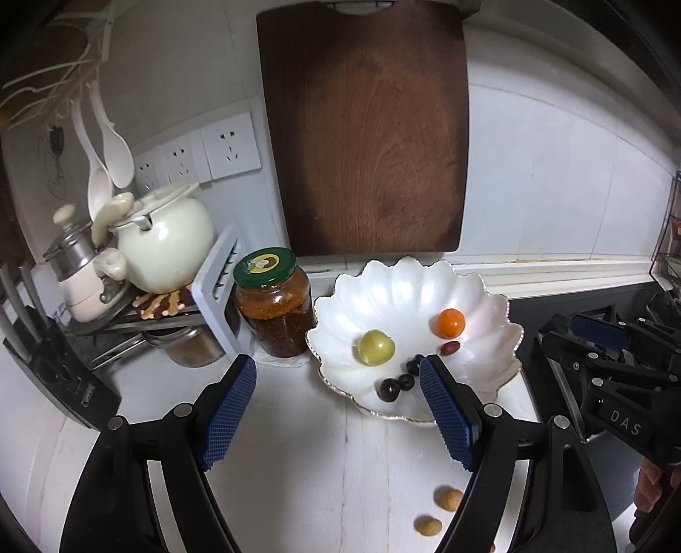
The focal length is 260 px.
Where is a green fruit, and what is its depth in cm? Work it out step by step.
Position in the image: (374, 348)
Edges: (364, 363), (386, 335)
Size in the image = sqrt((386 - 364)**2 + (363 - 335)**2) = 36 px
Physical size ~ 4.5 cm
Distance from the camera = focal length * physical size / size in the image = 260 * 4.5 / 36 = 32.5 cm
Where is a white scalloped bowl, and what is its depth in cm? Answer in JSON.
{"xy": [398, 300], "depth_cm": 42.2}
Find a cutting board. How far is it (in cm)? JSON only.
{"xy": [367, 96], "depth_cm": 25.7}
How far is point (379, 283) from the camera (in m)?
0.421
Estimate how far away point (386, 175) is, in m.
0.322
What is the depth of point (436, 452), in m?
0.241
